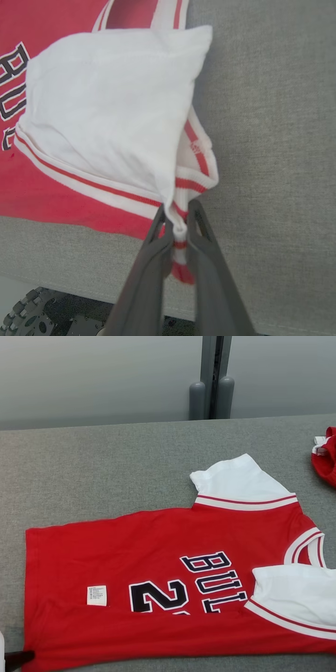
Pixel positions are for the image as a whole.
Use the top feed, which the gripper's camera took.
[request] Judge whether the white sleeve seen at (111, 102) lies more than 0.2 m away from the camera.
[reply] no
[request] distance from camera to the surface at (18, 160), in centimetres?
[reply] I'd estimate 19.4 cm.
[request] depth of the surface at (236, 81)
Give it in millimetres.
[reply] It's about 132 mm away.
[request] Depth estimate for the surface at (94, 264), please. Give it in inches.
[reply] I'd say 7.0 in.
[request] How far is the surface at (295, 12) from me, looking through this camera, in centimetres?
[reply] 12.1 cm or so.
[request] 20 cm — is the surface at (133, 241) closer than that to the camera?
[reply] yes
